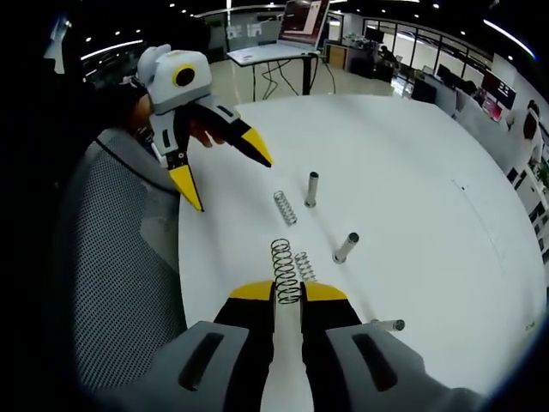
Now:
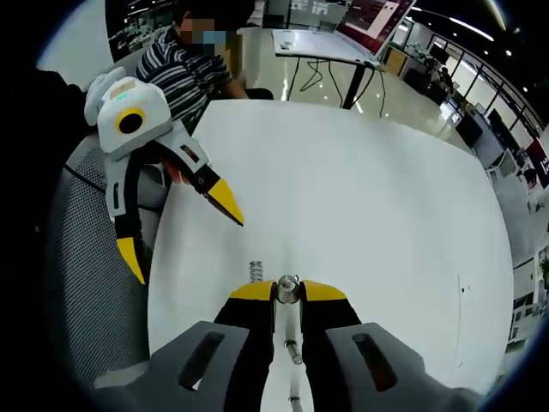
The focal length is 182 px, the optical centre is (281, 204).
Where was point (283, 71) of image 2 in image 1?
[239, 97]
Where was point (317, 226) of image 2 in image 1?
[317, 162]
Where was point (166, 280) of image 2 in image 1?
[199, 242]
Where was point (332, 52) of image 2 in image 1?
[282, 54]
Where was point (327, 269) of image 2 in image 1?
[339, 186]
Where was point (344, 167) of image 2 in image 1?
[320, 127]
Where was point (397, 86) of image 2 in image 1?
[346, 77]
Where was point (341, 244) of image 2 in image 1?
[341, 169]
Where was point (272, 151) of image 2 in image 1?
[261, 131]
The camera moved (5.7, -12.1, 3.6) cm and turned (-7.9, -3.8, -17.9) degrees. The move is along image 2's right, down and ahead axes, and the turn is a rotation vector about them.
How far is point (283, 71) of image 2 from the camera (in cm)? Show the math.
Same point in image 1: (239, 97)
Lens distortion: too large to triangulate
Depth ~ 209.5 cm
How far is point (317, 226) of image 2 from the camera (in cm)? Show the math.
Same point in image 1: (317, 162)
Lens distortion: small
Without the rotation = (317, 162) rotated by (7.9, 3.8, 17.9) degrees = (347, 150)
Shift in y = 150 - 226 = -76 px
Pixels from centre = 150 - 204 = -54 px
Depth = (focal length * move down - pixels from centre * move ahead) / shift = (182 * (-12.1) - (-54) * 3.6) / (-76) = (-2202.2 - (-194.4)) / (-76) = -2007.8 / (-76) = 26.4 cm
